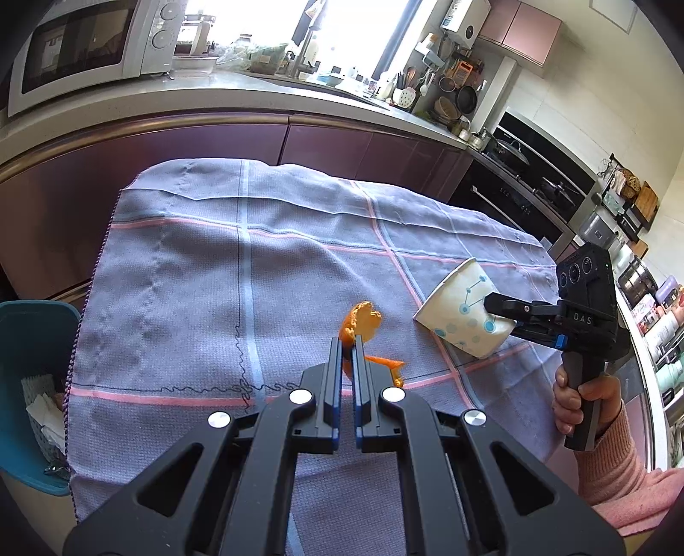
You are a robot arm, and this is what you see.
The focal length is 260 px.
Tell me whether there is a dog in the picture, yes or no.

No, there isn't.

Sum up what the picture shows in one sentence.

Two black grippers work over a cloth-covered table in a kitchen, one at an orange scrap and the other holding a patterned paper cup.

The point located at (463, 316) is less than 40 cm from camera, true?

Yes

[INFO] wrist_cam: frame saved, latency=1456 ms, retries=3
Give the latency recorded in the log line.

The recorded latency is 1456 ms.

How far does the camera sit from the point at (382, 328)? Roughly is fine.

21 cm

The purple checked cloth located at (192, 299) vs the oven located at (507, 205), which is nearer the lens?

The purple checked cloth

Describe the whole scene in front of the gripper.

A black gripper reaches over a table covered with a bluish-purple checked cloth, with an orange peel-like scrap at its tips. On the right, a hand holds a second black gripper that grips a white paper cup with a blue pattern. Behind the table is a kitchen with a curved counter, a microwave, a stove and hanging utensils, and a teal bin stands on the left.

